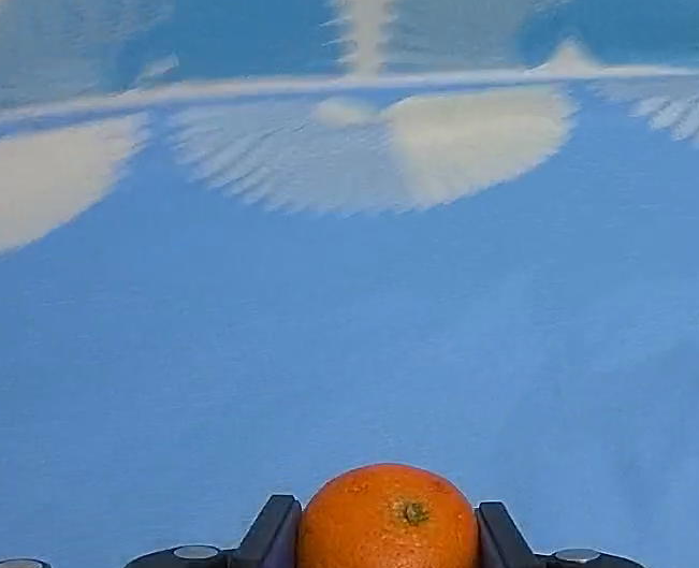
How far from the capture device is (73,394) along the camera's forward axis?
36.1 centimetres

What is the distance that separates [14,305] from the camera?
42.3 cm

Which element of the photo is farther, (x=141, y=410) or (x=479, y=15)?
(x=479, y=15)

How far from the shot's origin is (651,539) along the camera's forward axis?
264 millimetres

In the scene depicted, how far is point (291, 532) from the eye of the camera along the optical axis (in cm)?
12.6

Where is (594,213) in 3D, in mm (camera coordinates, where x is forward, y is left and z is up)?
(435, -136, 41)

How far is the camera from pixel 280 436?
1.073 ft

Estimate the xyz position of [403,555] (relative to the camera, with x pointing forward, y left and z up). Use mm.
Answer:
(120, -8, -42)

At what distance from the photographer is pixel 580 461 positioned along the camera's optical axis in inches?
11.71

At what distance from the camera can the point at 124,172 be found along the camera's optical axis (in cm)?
51.8

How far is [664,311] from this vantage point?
362 millimetres

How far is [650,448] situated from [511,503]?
0.062 meters

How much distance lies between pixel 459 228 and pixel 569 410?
145 millimetres

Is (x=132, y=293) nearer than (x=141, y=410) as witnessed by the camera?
No

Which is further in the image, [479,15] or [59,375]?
[479,15]

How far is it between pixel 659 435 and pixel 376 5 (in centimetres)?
37.8

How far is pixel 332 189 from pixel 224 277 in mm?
96
